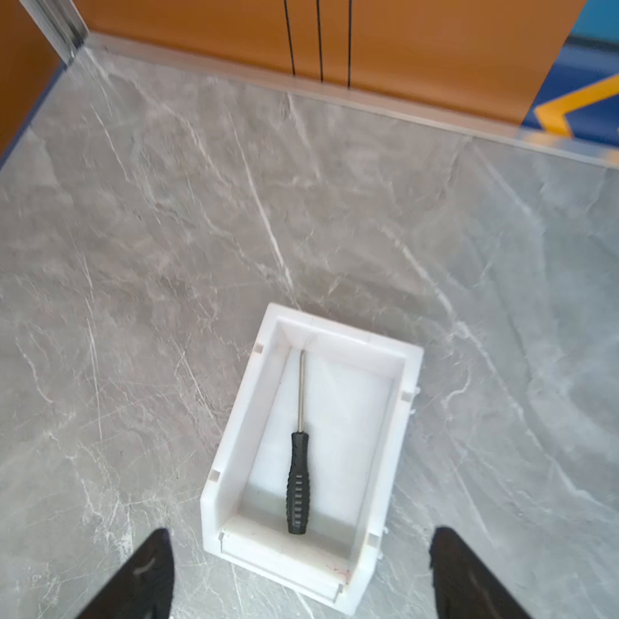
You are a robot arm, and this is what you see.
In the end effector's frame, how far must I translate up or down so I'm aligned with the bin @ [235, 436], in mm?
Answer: 103mm down.
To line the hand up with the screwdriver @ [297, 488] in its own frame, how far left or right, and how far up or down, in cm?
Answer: 0.9cm to the left / 16.1cm down.
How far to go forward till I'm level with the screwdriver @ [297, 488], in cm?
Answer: 17.0cm.
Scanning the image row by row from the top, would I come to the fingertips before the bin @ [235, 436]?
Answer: No.
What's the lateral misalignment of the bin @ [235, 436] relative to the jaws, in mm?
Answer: 55mm to the left.
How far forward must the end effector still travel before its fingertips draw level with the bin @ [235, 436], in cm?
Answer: 16.2cm.
